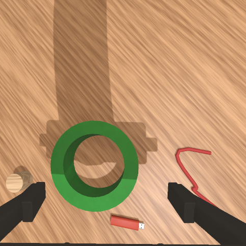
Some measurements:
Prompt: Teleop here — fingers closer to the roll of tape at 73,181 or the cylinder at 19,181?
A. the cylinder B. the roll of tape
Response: B

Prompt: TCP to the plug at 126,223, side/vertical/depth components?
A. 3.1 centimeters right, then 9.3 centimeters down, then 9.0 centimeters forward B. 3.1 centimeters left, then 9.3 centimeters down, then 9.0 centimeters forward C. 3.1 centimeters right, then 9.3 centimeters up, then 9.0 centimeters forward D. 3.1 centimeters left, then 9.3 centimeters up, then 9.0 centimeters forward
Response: A

